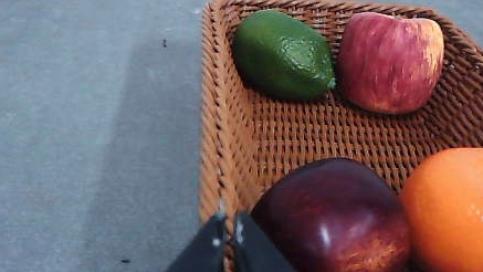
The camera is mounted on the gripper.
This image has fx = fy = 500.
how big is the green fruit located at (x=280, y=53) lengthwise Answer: Somewhere around 0.080 metres.
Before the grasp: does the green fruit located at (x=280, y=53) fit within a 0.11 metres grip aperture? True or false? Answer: True.
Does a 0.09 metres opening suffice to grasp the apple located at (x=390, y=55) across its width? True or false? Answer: True.
